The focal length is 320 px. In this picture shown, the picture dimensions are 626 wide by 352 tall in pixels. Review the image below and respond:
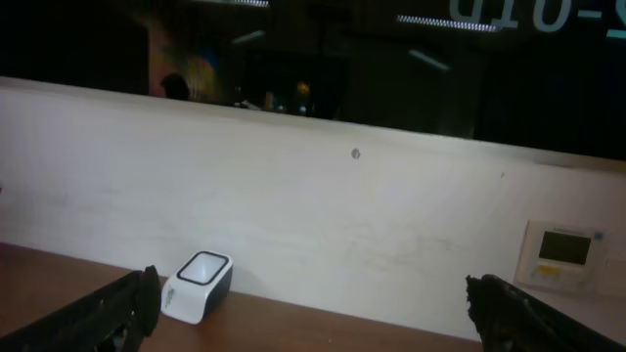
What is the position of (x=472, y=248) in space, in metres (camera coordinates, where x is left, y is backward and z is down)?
(-0.318, -0.617, 0.145)

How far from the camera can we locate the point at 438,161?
1.979 feet

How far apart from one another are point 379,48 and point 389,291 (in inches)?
18.70

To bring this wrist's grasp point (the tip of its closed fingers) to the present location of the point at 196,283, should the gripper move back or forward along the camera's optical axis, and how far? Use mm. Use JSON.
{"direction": "forward", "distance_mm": 477}

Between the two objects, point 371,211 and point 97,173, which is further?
point 97,173

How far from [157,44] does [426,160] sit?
572 mm

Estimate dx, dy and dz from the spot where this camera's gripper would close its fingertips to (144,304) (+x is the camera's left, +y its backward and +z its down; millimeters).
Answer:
(48, 4, 3)

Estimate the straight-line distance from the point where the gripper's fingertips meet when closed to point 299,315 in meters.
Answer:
0.592

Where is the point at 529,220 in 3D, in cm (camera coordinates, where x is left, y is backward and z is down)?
(-41.2, -59.0, 8.6)

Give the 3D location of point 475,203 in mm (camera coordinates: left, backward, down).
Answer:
(-317, -604, 56)

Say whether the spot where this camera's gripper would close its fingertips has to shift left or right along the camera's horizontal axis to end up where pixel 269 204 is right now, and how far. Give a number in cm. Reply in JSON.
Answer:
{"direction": "left", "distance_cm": 8.4}

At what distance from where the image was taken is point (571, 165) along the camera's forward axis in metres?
0.568

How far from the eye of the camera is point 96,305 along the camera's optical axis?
7.2 cm

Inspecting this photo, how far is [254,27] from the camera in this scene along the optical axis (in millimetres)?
591

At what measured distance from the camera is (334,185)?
636mm

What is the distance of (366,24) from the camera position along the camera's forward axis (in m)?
0.564

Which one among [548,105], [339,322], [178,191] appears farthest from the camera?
[178,191]

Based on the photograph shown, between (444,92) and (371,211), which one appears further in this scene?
(371,211)

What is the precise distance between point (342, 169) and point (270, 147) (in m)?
0.152

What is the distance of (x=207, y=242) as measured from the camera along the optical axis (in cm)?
68.4

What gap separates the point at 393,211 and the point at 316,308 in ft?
0.856

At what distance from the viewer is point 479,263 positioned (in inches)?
24.35

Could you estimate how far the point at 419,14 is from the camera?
548 mm

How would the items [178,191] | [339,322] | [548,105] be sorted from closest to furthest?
[548,105] < [339,322] < [178,191]

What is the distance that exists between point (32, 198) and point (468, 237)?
95.7 centimetres

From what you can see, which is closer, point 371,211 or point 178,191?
point 371,211

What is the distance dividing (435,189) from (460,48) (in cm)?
25.7
